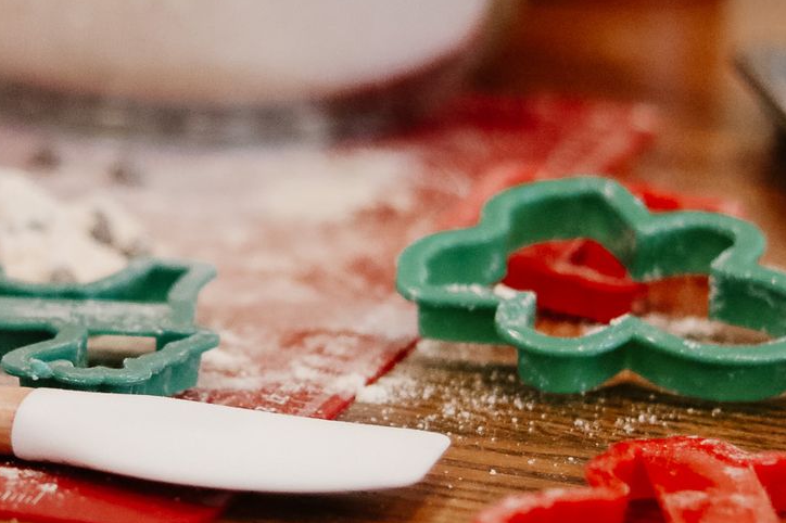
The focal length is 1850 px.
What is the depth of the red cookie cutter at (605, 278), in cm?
62.6
